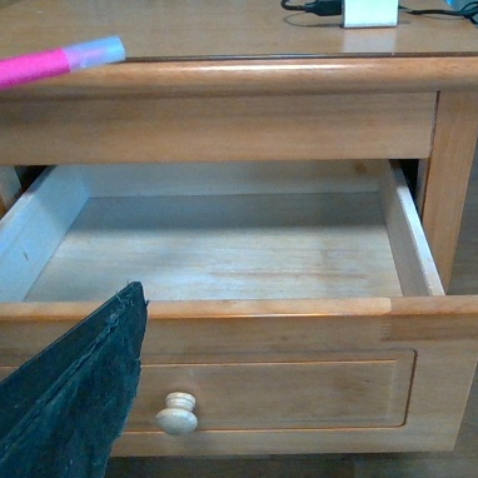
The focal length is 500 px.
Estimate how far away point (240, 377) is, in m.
0.301
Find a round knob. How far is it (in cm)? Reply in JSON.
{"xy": [177, 421], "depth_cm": 29.3}
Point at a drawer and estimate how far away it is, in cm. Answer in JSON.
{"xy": [304, 320], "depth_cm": 27.6}
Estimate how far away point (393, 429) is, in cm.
33.1
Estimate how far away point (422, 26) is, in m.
0.442
